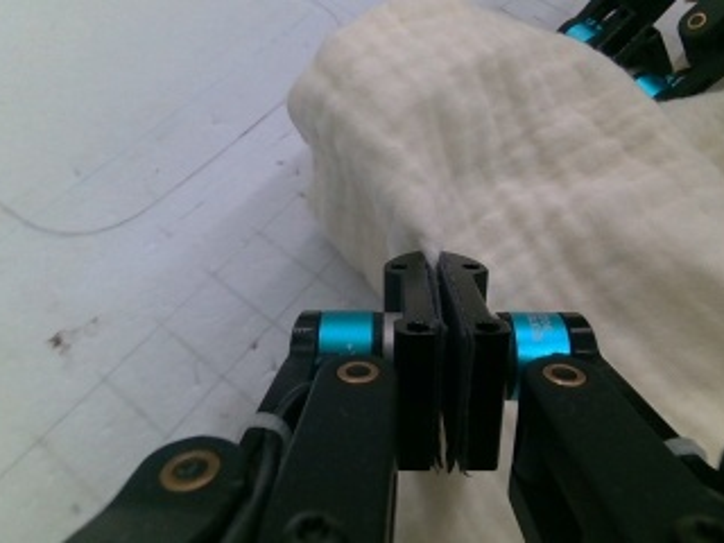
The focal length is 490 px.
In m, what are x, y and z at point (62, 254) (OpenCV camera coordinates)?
(-0.090, -0.005, 0.149)

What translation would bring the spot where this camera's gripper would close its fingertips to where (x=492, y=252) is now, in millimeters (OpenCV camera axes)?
(22, -12, 25)

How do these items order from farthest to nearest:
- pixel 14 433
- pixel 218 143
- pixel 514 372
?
1. pixel 218 143
2. pixel 14 433
3. pixel 514 372

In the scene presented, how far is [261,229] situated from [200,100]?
6.2 centimetres

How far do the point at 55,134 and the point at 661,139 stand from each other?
0.200m

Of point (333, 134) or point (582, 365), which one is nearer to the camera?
point (582, 365)

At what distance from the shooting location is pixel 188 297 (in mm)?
145

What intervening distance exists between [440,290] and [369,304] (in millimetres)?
49

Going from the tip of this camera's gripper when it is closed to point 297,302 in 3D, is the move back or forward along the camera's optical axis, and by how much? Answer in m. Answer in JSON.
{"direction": "forward", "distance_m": 0.035}

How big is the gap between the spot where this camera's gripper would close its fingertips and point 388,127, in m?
0.045

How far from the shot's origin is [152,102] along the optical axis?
0.594 ft

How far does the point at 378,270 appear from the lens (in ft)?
0.455

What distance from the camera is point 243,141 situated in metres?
0.175

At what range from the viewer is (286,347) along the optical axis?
0.459ft

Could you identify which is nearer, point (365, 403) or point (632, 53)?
point (365, 403)

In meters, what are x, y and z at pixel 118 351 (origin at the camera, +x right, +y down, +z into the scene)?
(-0.066, 0.022, 0.136)

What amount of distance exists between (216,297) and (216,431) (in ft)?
0.126

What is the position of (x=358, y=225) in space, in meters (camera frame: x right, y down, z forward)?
(-0.001, -0.013, 0.140)

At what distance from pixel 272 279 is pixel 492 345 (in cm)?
8.8

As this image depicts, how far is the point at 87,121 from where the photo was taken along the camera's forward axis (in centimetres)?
17.4

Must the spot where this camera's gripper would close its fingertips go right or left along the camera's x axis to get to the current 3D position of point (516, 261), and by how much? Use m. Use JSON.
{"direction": "right", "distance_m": 0.029}

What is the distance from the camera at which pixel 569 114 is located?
0.148m

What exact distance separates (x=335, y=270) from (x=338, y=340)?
0.070 m

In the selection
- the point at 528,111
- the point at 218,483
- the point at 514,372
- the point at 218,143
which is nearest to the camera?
the point at 218,483

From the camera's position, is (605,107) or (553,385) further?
(605,107)

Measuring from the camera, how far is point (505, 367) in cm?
7.7

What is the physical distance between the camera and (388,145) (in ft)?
0.402
